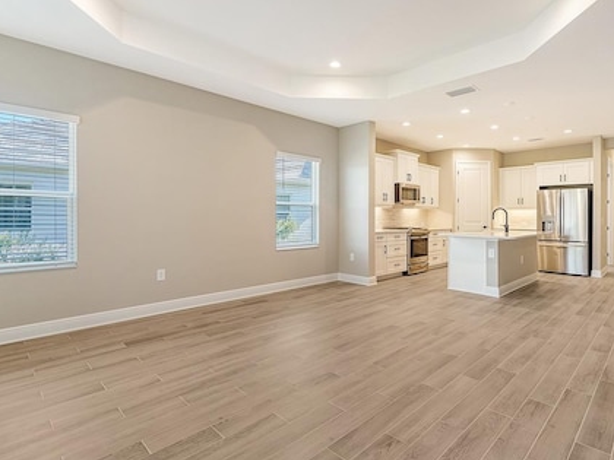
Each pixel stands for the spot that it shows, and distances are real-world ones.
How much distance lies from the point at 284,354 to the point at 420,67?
3.79 metres

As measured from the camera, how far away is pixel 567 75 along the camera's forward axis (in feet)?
11.9

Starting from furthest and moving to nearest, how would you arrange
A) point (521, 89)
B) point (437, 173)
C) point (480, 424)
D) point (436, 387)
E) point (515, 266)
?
point (437, 173) → point (515, 266) → point (521, 89) → point (436, 387) → point (480, 424)

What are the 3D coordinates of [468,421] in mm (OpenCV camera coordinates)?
(963, 1124, 2008)

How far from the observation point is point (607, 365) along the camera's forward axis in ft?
8.52

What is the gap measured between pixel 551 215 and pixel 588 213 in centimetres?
66

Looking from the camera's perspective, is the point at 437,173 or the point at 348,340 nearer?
the point at 348,340

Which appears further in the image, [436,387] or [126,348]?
[126,348]

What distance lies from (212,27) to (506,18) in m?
2.94

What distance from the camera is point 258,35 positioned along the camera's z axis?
3822 millimetres

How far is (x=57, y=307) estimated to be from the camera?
3.91 metres

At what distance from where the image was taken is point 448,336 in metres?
3.39

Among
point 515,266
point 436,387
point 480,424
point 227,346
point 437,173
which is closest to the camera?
point 480,424

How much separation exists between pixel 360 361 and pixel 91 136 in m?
3.60

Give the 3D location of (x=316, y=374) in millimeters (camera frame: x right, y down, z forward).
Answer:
(99, 1095, 2730)

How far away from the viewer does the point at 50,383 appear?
2.83 meters

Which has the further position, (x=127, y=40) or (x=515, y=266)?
(x=515, y=266)

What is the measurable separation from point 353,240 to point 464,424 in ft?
14.5

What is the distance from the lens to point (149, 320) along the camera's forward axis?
14.0 feet

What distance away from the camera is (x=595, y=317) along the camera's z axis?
3.80 m

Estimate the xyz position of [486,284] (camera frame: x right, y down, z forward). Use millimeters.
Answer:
(2703, 807, 4989)

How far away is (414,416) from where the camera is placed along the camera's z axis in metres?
2.09

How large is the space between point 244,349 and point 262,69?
339cm
